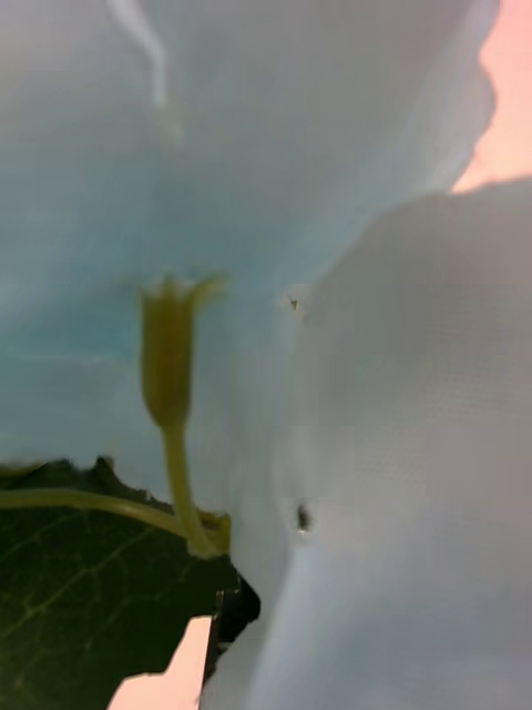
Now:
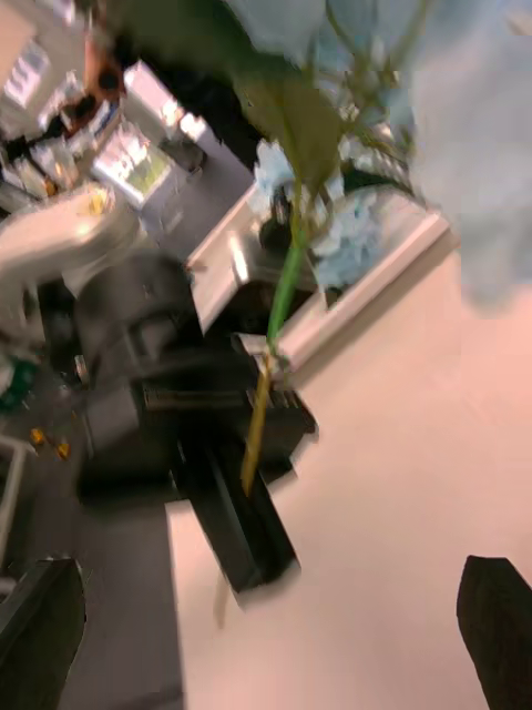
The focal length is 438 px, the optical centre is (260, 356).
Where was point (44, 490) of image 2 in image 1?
out of view
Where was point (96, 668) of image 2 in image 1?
out of view
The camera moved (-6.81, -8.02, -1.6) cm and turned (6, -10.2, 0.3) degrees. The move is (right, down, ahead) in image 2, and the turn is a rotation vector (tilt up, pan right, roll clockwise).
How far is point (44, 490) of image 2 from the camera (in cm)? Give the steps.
Match in image 1: out of view, so can't triangulate
Estimated depth ≈ 289.2 cm
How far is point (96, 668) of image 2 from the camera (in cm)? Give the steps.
Match in image 1: out of view, so can't triangulate
Estimated depth ≈ 175.1 cm
